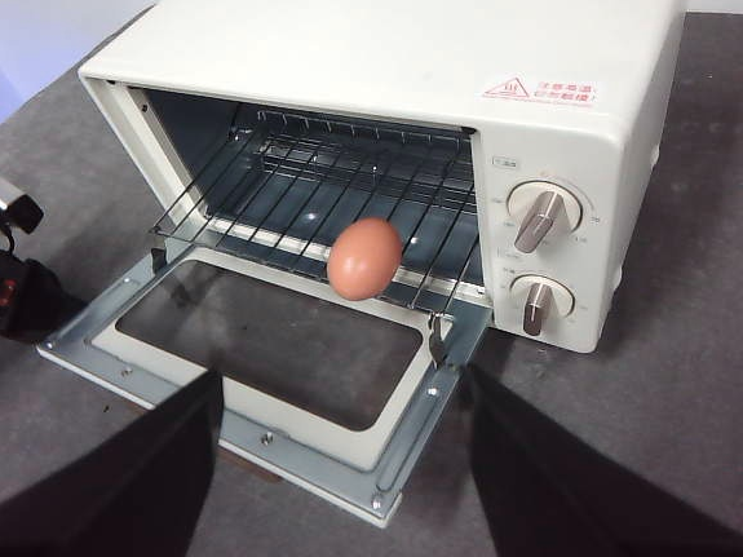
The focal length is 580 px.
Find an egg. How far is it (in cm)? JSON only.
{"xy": [365, 256], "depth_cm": 35.1}
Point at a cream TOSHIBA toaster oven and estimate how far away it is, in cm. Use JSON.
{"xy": [463, 91], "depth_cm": 29.1}
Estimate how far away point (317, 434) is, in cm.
33.6
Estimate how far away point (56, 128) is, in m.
0.79
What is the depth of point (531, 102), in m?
0.27
